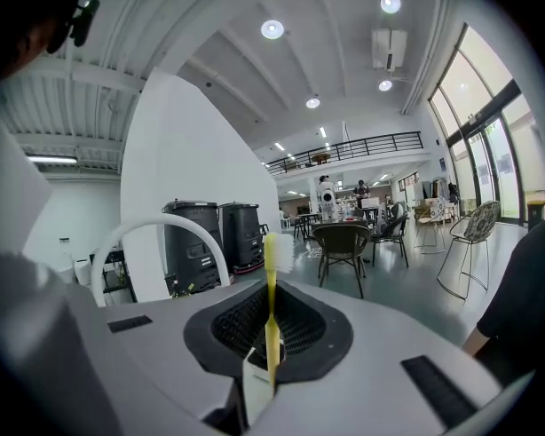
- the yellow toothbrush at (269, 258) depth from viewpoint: 0.1 m
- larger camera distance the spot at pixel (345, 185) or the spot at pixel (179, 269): the spot at pixel (345, 185)
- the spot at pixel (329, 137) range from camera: 4.9 m
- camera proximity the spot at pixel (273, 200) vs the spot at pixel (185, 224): the spot at pixel (185, 224)
